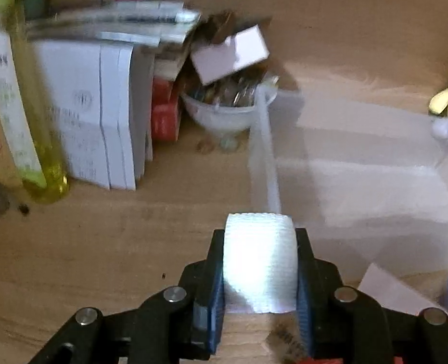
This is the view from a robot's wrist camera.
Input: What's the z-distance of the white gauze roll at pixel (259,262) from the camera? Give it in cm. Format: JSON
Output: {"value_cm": 9}
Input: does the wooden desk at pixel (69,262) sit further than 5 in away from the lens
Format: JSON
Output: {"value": true}
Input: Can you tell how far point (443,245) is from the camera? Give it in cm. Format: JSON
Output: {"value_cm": 17}
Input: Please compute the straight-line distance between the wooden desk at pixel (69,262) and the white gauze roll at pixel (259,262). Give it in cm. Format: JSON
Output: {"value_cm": 18}
